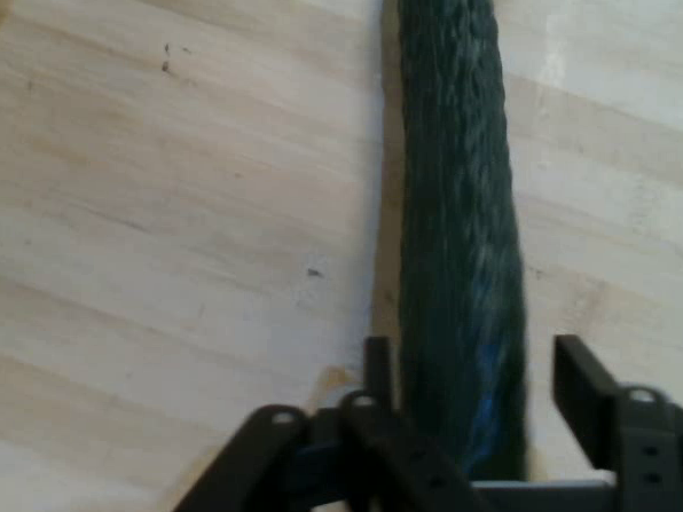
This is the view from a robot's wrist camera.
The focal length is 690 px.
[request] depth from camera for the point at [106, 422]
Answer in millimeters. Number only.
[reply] 227
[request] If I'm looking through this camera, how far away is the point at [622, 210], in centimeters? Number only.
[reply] 25.7
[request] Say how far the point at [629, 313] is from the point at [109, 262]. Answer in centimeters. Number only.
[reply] 18.3
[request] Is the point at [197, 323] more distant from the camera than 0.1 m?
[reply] Yes.
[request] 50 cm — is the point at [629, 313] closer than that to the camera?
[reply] Yes.
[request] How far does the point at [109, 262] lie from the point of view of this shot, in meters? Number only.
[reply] 0.240
